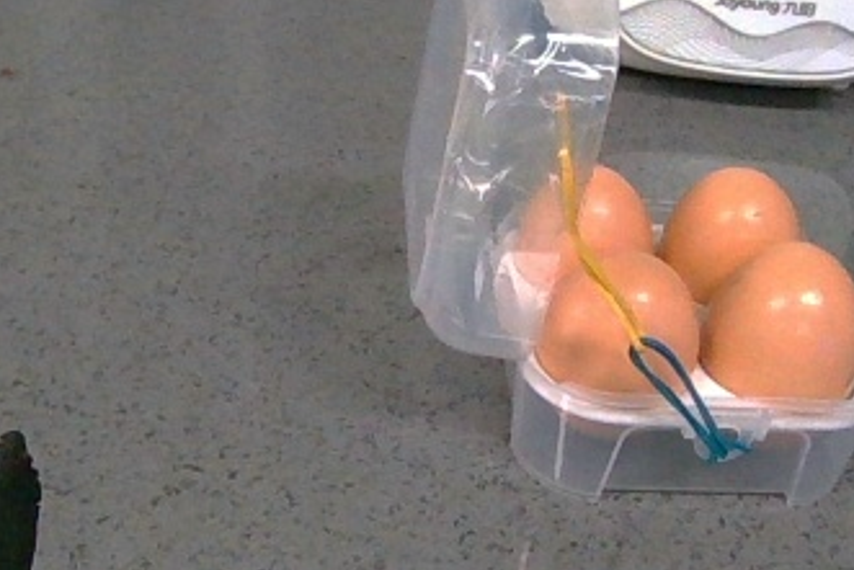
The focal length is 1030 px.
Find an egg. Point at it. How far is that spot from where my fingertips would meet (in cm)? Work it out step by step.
Where the fingertips would meet: pixel (452, 475), depth ≈ 10.2 cm
Egg: pixel (785, 331), depth ≈ 26.0 cm
Ahead = object depth − fingertip depth = 26.0 − 10.2 = 15.8 cm
Right of the fingertips ≈ 9.8 cm
Down from the fingertips ≈ -0.3 cm
Distance = √(ahead² + right² + down²) = √(15.8² + 9.8² + (-0.3)²) = 18.6 cm
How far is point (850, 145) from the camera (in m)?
0.486
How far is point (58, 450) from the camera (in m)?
0.284
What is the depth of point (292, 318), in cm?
34.0
